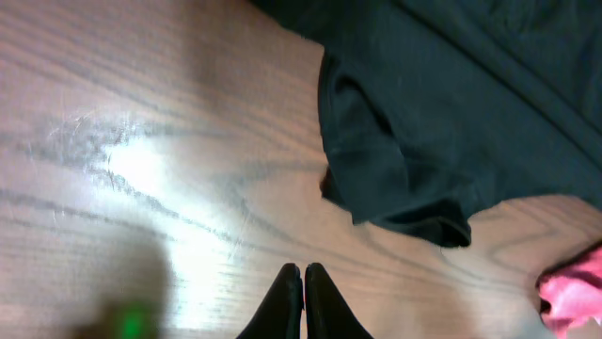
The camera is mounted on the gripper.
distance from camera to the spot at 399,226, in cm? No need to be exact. It's 25 centimeters away.
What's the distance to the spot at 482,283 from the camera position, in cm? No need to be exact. The camera is 36 centimeters from the spot at 482,283.
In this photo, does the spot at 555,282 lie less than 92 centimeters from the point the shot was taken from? Yes
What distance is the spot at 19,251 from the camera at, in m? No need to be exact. It's roughly 0.19 meters from the lens.
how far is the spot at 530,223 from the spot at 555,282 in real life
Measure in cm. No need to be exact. My estimate is 11 centimeters.
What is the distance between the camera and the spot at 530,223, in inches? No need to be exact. About 14 inches.
